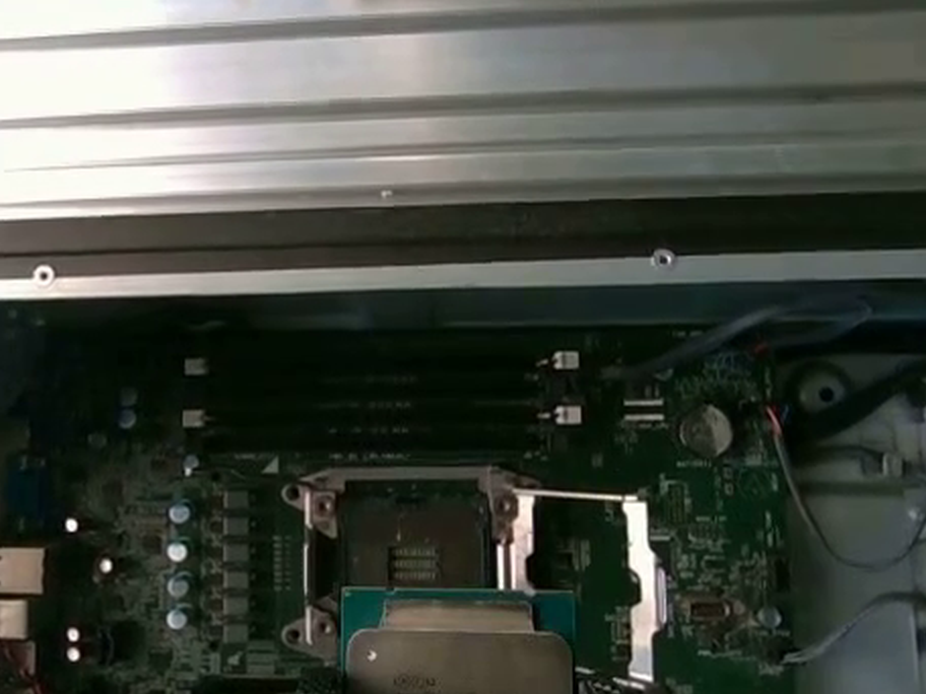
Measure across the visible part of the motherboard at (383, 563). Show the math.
Actual size ≈ 28.0 cm
Endpoints: (45, 562), (786, 565)
Apparent size = √((786 − 45)² + (565 − 562)²) = 741 px
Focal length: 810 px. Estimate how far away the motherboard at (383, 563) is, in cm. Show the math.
Depth = focal length × actual size ÷ apparent size = 810 × 28.0 ÷ 741 = 30.6 cm
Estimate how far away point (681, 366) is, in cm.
31.4
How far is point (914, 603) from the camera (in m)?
0.311
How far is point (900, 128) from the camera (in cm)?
33.8
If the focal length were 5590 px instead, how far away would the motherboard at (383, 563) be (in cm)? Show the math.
Depth = focal length × actual size ÷ apparent size = 5590 × 28.0 ÷ 741 = 211.2 cm
